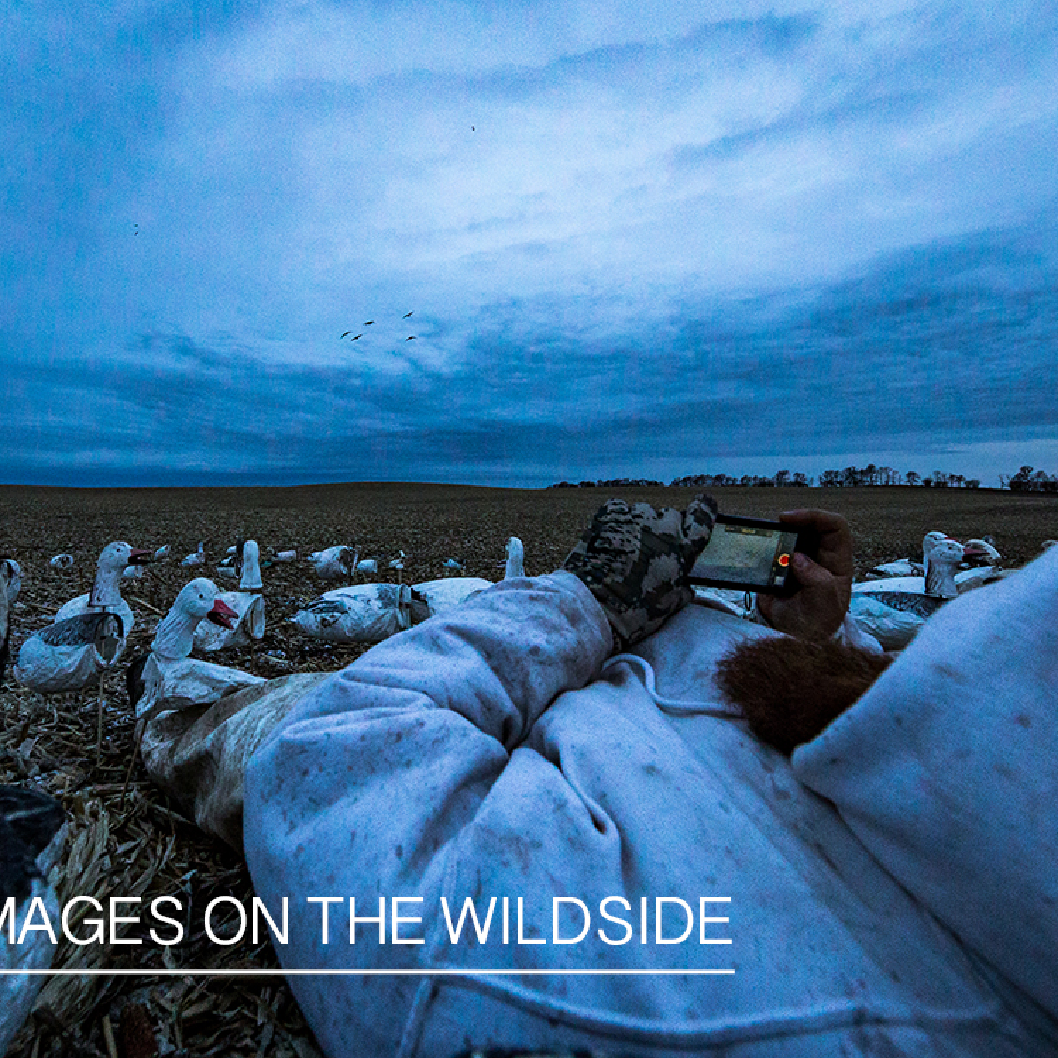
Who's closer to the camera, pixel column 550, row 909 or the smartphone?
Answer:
Pixel column 550, row 909.
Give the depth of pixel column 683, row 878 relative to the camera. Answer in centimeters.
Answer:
42.7 cm.
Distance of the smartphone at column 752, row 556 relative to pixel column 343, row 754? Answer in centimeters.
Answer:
45.5 cm.
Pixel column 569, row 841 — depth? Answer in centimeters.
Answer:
43.9 cm.
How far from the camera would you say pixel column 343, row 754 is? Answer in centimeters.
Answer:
49.1 cm.
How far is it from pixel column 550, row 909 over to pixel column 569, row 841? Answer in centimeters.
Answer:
4.0 cm.
